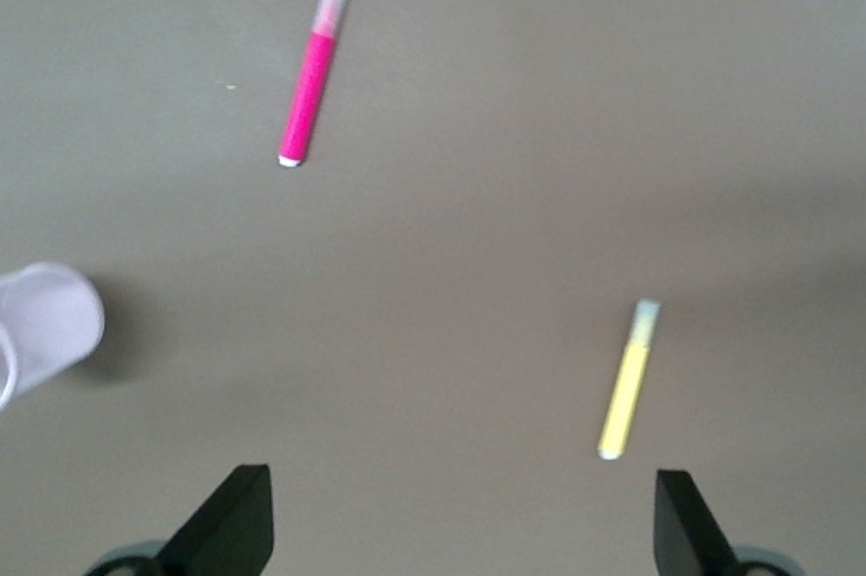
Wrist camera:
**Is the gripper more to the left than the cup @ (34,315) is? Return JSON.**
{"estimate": false}

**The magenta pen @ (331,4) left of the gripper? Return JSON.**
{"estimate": true}

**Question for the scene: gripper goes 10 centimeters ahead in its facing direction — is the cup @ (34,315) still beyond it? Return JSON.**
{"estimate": true}

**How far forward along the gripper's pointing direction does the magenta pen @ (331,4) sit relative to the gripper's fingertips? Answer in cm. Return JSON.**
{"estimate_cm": 32.4}

